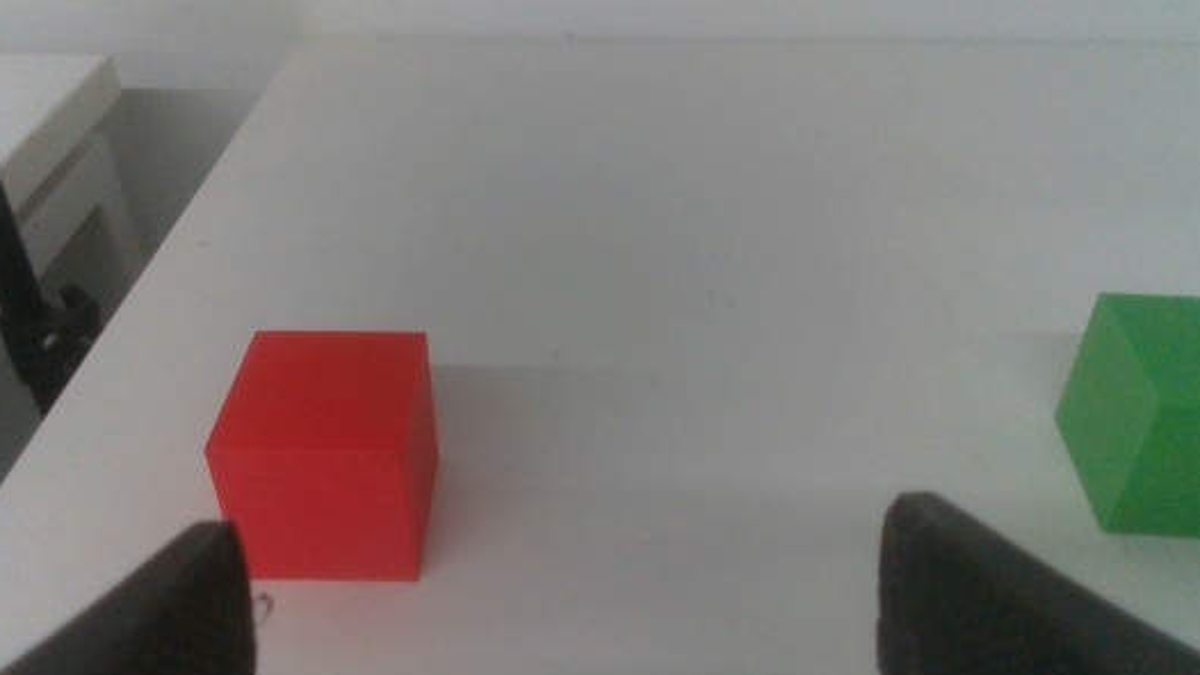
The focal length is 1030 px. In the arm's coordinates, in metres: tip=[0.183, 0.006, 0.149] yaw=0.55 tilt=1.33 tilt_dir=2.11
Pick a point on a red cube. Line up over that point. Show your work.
Red cube: at (325, 454)
Going straight down, the gripper lands: below the image
Error right in the image ≈ -0.058 m
Error up in the image ≈ 0.120 m
Image right, in the arm's axes = (cos(yaw), sin(yaw)) = (cos(0.55), sin(0.55)) = (0.853, 0.523)
Image up, in the arm's axes = (-sin(yaw), cos(yaw)) = (-0.523, 0.853)
Move = error right × image right + error up × image up = -0.058 × (0.853, 0.523) + 0.120 × (-0.523, 0.853) = (-0.112, 0.072) m
New position = tip + move = (0.183, 0.006) + (-0.112, 0.072) = (0.071, 0.078) m
Distance to move = √((-0.112)² + 0.072²) = 0.133 m
Lined up already (within 0.02 m)? 0.133 ≥ 0.02, so no
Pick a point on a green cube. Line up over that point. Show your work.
Green cube: at (1173, 413)
Going straight down, the gripper lands: below the image
Error right in the image ≈ 0.165 m
Error up in the image ≈ 0.130 m
Image right, in the arm's axes = (cos(yaw), sin(yaw)) = (cos(0.55), sin(0.55)) = (0.853, 0.523)
Image up, in the arm's axes = (-sin(yaw), cos(yaw)) = (-0.523, 0.853)
Move = error right × image right + error up × image up = 0.165 × (0.853, 0.523) + 0.130 × (-0.523, 0.853) = (0.073, 0.197) m
New position = tip + move = (0.183, 0.006) + (0.073, 0.197) = (0.256, 0.203) m
Distance to move = √(0.073² + 0.197²) = 0.210 m
Lined up already (within 0.02 m)? 0.210 ≥ 0.02, so no
